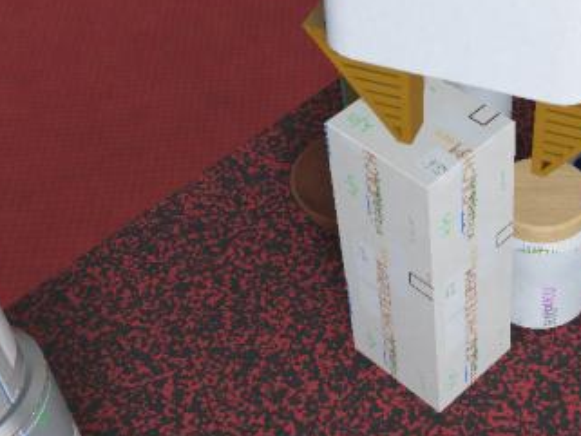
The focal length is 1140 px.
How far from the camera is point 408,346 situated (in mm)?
686

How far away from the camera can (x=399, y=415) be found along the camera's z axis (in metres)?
0.710

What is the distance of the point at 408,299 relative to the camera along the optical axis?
2.135ft

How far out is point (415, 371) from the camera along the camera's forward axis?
699mm

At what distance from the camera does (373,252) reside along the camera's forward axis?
0.651 m

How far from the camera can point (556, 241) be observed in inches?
26.68
